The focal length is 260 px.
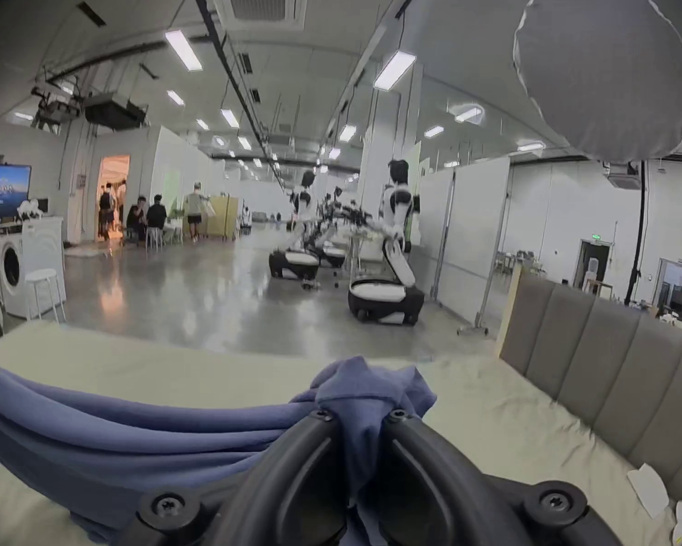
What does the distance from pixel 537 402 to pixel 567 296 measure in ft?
1.103

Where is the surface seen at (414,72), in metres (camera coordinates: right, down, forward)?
(1.701, -5.051, 5.142)

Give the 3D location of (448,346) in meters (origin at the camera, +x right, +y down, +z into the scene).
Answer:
(0.923, 0.628, 2.069)

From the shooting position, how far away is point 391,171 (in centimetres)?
235.4

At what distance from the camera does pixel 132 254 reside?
4415 mm

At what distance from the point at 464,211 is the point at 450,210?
12.46 inches

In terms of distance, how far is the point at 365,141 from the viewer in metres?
5.887

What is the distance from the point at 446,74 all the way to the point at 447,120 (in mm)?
1899

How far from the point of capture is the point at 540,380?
63.3 centimetres

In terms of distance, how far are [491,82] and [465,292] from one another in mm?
6007

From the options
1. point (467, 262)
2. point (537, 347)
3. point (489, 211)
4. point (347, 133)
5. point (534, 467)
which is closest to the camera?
point (534, 467)

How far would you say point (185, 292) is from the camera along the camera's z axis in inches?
108.12

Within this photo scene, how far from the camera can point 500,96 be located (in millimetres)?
5197

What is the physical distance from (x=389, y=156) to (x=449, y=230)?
3469mm

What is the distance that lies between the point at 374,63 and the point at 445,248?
5337mm

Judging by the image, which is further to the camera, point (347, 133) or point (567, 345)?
point (347, 133)

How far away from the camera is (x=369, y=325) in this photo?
238.4cm

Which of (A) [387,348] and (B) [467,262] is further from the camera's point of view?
(B) [467,262]

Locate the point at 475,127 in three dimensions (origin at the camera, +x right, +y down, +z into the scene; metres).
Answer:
(4.222, -4.802, 6.911)

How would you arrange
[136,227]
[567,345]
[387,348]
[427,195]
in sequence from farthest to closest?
1. [136,227]
2. [427,195]
3. [387,348]
4. [567,345]

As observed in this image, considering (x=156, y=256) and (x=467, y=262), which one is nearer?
(x=467, y=262)

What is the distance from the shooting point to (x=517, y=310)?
0.805 meters

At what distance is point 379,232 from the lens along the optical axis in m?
2.257
